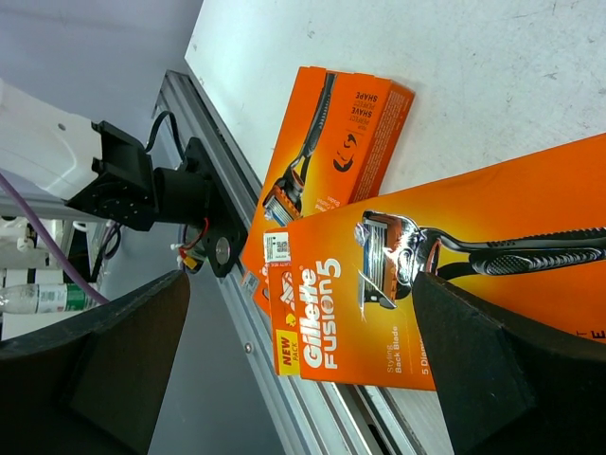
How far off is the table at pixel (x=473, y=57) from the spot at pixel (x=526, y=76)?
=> About 3.4cm
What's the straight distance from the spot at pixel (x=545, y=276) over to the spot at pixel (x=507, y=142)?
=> About 7.7cm
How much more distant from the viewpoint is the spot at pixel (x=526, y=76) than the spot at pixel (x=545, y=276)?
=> About 3.9cm
